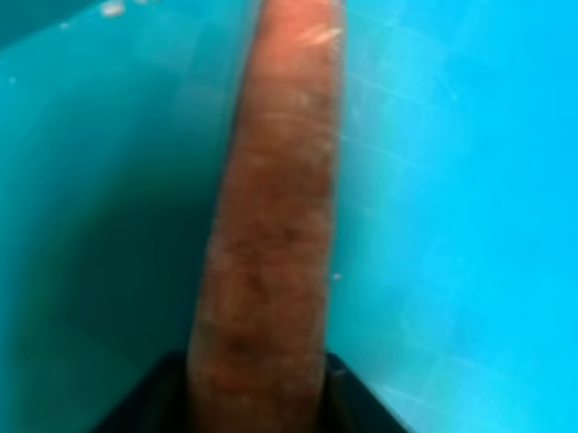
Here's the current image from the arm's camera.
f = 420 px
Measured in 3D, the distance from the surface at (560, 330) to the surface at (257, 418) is 7.4 cm.
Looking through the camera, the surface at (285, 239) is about 7.9 cm away.
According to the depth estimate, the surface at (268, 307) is 7.7 cm from the camera.
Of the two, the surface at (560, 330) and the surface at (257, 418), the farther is the surface at (560, 330).
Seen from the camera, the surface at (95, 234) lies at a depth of 9.2 cm.
